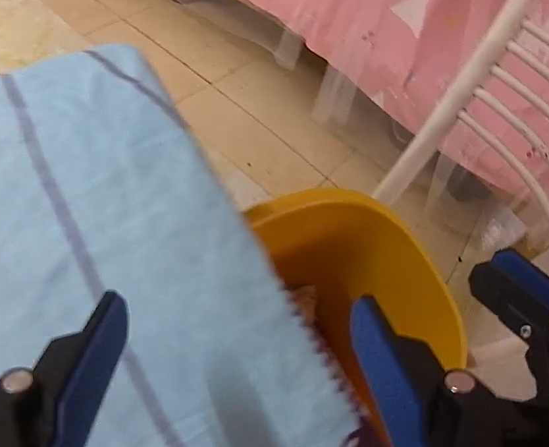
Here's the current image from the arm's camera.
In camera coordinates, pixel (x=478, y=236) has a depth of 131.7 cm.
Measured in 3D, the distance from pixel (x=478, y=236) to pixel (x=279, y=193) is 74.3 cm.
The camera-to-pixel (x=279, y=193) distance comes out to 116.2 cm.
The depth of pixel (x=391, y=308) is 40.4 cm.
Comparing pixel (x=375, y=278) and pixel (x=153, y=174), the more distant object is pixel (x=375, y=278).
